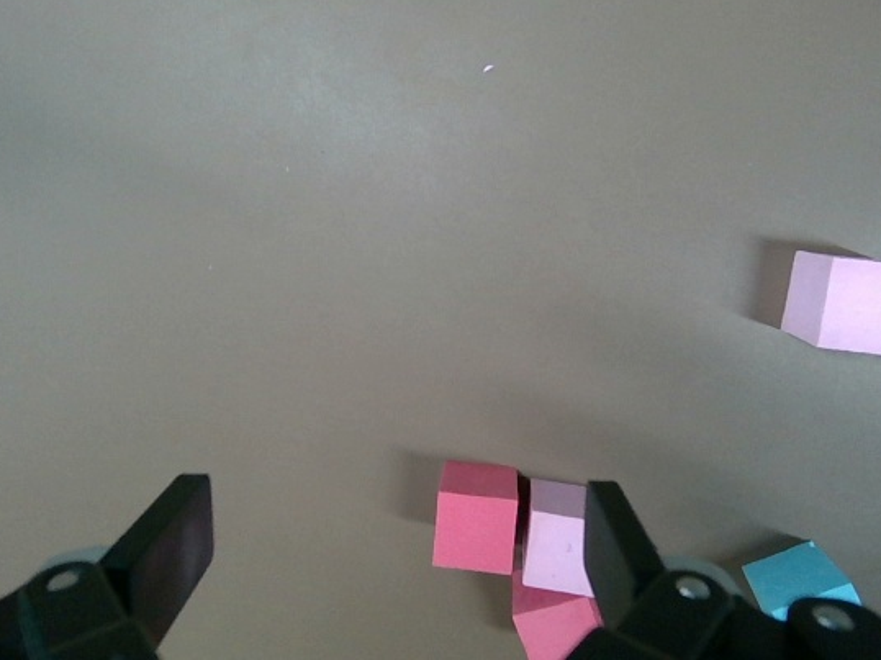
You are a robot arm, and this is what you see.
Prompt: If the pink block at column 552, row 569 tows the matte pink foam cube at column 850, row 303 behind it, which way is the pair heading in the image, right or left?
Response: left

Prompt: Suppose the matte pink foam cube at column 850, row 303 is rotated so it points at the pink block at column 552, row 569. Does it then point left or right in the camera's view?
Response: left

